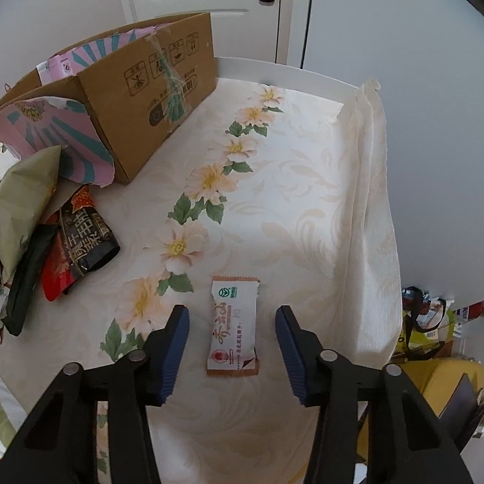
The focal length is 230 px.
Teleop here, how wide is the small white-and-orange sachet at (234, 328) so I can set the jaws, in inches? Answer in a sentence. The real width of the small white-and-orange sachet at (234, 328) is roughly 0.9 inches.
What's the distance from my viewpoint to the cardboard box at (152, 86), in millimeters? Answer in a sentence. Measured from the camera, the cardboard box at (152, 86) is 128 millimeters away.
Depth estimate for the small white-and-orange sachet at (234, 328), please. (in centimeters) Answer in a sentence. The small white-and-orange sachet at (234, 328) sits 11.9 centimeters from the camera.
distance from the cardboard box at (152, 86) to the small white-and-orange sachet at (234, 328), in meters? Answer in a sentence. Going straight from the cardboard box at (152, 86) to the small white-and-orange sachet at (234, 328) covers 0.175 meters.
